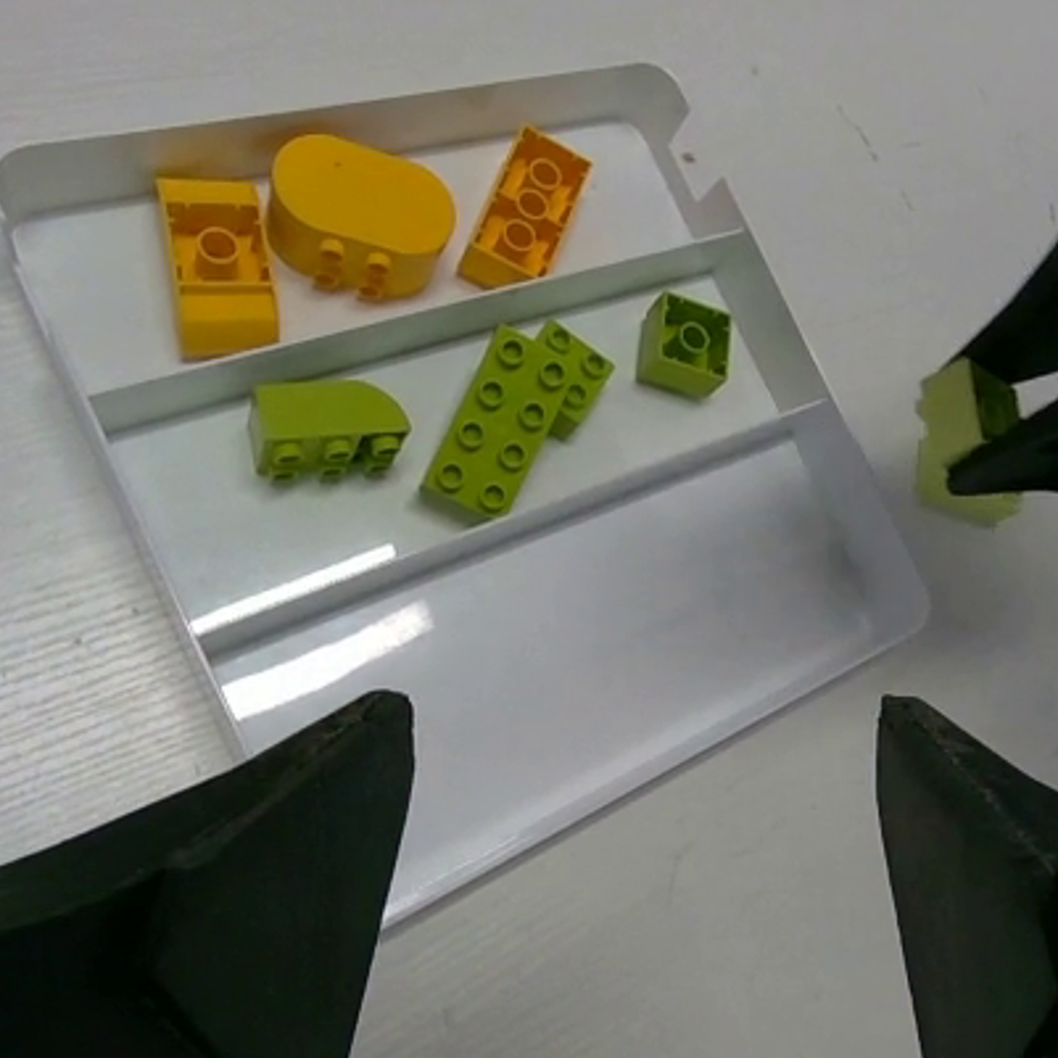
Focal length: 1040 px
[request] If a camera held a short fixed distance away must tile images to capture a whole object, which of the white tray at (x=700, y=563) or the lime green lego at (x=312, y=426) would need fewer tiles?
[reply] The lime green lego.
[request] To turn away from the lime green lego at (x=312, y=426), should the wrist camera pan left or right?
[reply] Right.
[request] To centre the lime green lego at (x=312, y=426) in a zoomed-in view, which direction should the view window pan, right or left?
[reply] Left.
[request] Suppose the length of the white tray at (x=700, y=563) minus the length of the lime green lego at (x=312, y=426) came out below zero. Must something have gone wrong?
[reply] Yes.
